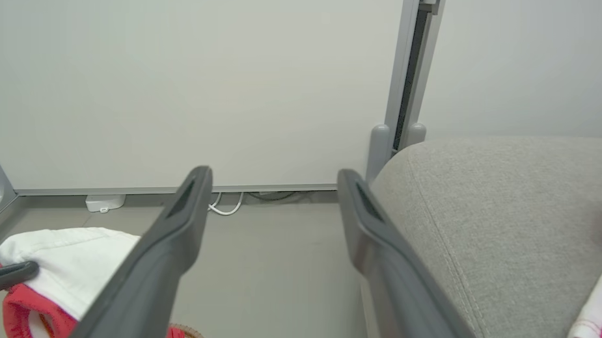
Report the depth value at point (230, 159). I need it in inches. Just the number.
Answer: 29.1
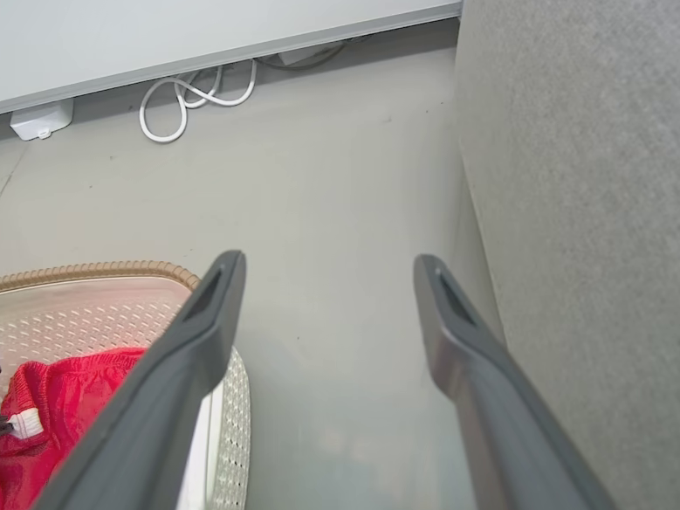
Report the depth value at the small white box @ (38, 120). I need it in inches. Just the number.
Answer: 26.5
